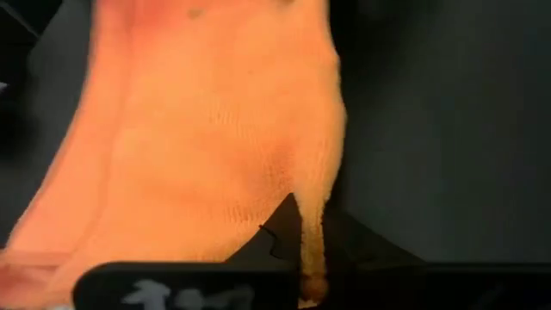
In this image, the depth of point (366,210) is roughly 11.4 cm.
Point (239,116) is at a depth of 14.0 cm.
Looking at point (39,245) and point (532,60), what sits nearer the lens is point (532,60).
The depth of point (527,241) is 9.5 cm.
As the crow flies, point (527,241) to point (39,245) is 21.9 cm.
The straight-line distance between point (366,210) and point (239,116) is 7.4 cm.
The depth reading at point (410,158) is 11.9 cm.
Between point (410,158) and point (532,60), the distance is 7.3 cm.
